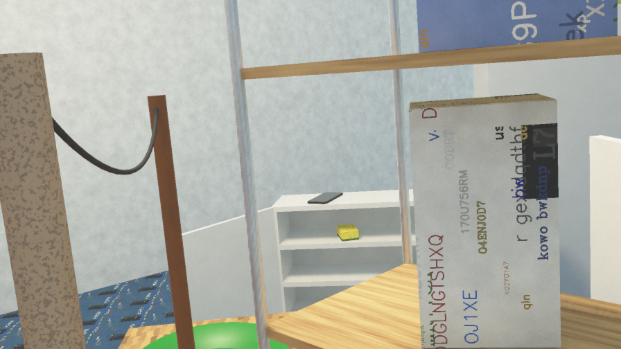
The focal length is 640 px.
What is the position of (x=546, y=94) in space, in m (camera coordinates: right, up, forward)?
(0.878, 0.298, 2.384)

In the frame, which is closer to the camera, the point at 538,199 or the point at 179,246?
the point at 538,199

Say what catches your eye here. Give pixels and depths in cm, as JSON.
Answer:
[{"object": "box", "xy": [486, 221], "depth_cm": 40.8}]

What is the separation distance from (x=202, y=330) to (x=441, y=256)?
620 mm

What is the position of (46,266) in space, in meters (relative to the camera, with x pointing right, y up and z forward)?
(-0.115, -0.040, 0.278)

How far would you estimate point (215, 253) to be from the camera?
2028mm

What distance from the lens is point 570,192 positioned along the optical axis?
8.046 ft

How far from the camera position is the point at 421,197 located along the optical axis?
0.412 metres

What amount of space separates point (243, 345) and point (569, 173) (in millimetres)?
1879

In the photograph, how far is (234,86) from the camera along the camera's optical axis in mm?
455

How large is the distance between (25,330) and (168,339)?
0.675 meters

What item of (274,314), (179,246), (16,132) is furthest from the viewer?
(274,314)

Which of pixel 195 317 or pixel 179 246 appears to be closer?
pixel 179 246

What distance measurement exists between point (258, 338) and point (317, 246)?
68.09 inches

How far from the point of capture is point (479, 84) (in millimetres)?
2468

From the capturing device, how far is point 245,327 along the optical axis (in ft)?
3.128

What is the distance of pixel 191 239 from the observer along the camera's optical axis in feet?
6.416

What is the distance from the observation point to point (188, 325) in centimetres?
68.1
